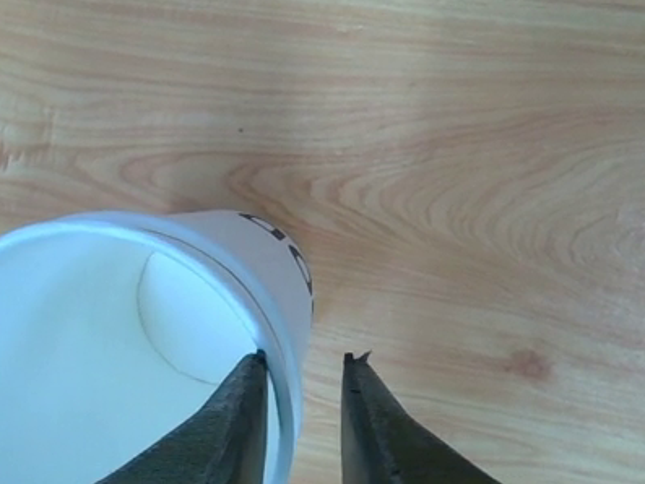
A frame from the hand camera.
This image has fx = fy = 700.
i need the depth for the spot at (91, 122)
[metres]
Close to 0.275 metres.
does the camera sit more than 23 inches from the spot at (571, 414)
No
